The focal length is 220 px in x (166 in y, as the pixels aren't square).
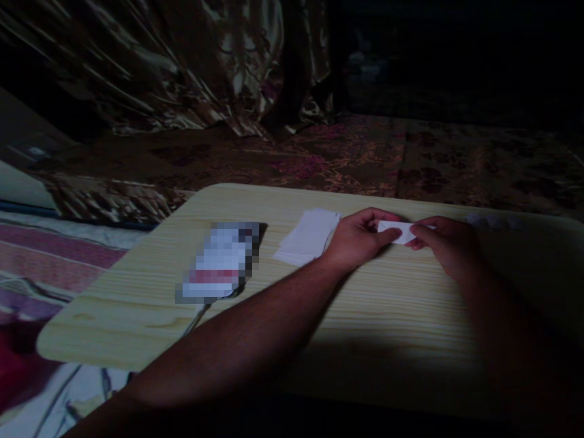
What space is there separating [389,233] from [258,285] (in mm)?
208

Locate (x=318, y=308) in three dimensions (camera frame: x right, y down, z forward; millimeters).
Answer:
(32, 144, 261)

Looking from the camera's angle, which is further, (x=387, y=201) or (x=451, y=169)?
(x=451, y=169)

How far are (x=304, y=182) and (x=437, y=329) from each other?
68.3 centimetres

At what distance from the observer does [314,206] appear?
0.434 metres

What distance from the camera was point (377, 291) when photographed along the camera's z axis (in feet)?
0.909

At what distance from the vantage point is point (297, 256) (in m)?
0.350

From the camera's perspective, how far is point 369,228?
12.03 inches

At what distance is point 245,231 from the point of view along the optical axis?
15.22 inches

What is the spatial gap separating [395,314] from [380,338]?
39 mm

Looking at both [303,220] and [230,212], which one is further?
[230,212]

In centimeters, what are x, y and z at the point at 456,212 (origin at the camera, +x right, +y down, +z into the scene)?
(31.4, -2.0, 34.9)

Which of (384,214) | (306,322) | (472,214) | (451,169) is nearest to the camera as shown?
(306,322)

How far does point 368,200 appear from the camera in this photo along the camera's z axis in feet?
1.403

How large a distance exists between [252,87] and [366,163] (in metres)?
0.605

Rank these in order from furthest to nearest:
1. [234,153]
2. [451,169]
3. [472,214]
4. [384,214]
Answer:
[234,153]
[451,169]
[472,214]
[384,214]

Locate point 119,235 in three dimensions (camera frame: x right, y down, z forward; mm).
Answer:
(-557, 78, 959)

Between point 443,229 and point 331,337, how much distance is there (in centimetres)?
23.3

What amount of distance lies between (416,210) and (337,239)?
0.681ft

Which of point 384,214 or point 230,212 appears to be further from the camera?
point 230,212

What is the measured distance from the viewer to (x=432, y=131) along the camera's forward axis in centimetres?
97.3

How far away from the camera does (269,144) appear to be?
1.039 m

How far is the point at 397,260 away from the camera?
0.987ft
